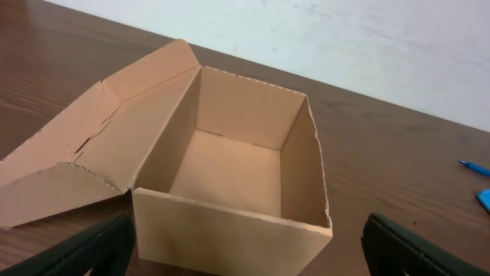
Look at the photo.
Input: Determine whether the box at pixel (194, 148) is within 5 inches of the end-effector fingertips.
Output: no
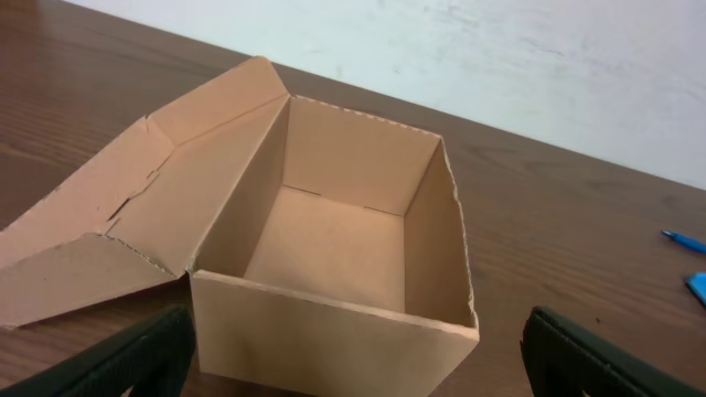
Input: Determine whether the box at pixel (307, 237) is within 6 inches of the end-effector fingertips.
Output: no
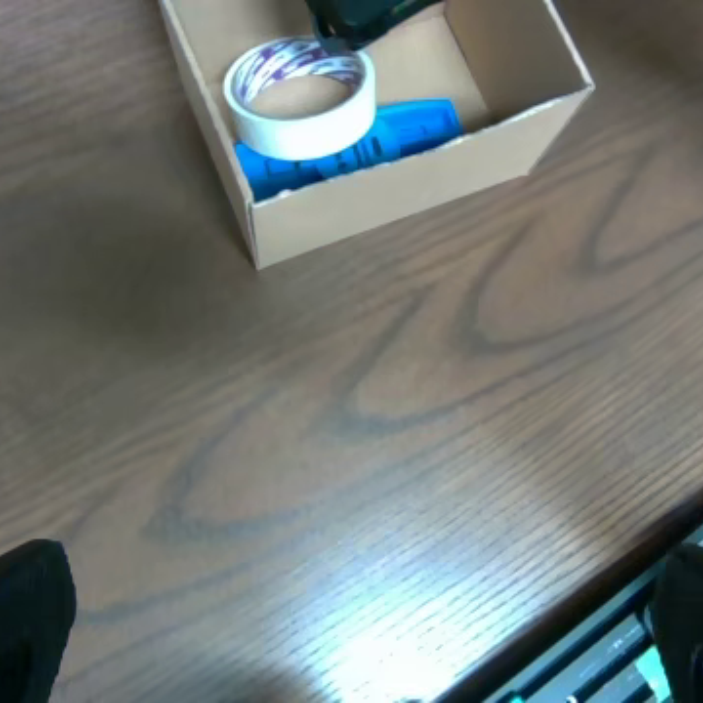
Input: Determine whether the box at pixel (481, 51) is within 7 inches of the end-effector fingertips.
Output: no
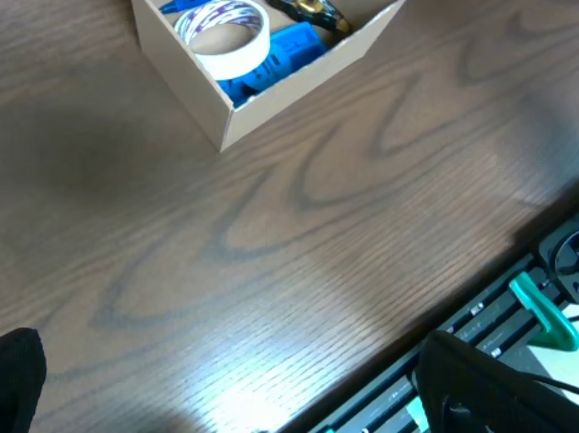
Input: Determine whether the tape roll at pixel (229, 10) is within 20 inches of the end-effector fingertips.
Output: yes
